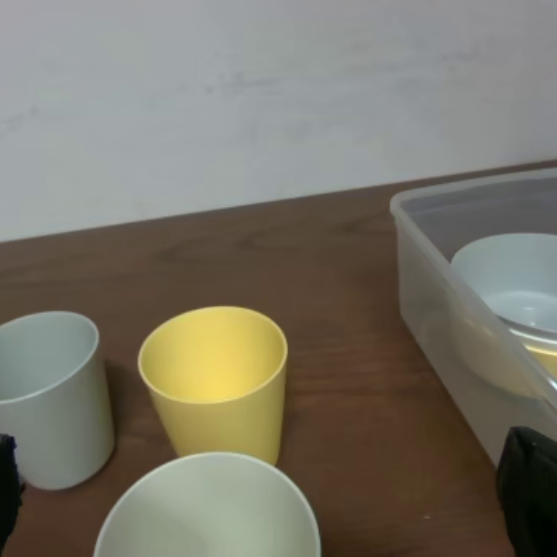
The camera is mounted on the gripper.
In this picture, the pale round plastic cup seen at (25, 379) is left of the gripper or right? left
In this picture, the yellow cup seen at (211, 358) is left of the gripper or right? left
Distance from the jaw tips to the yellow cup seen at (211, 358) along the approach axis? Give it in mm. around 178mm
